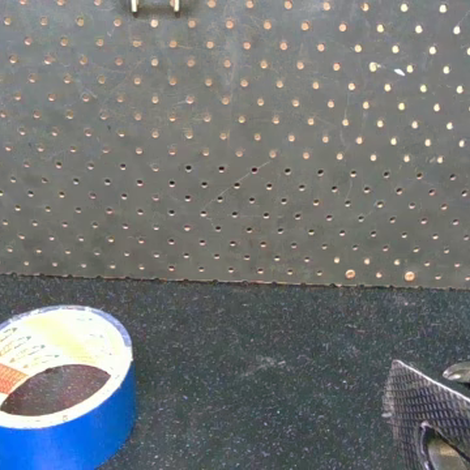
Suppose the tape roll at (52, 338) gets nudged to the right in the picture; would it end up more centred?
yes
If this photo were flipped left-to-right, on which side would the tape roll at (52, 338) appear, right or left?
right
